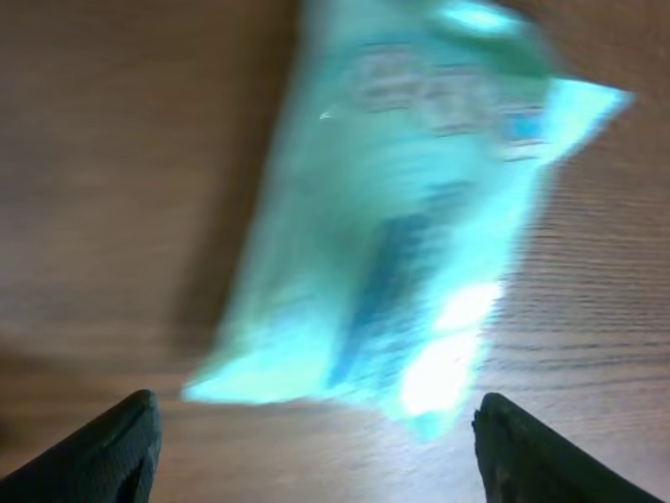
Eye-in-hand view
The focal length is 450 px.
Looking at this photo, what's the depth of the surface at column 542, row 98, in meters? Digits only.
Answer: 0.136
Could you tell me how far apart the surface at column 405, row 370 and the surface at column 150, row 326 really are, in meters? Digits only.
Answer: 0.085
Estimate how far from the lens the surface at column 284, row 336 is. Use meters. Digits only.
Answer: 0.142
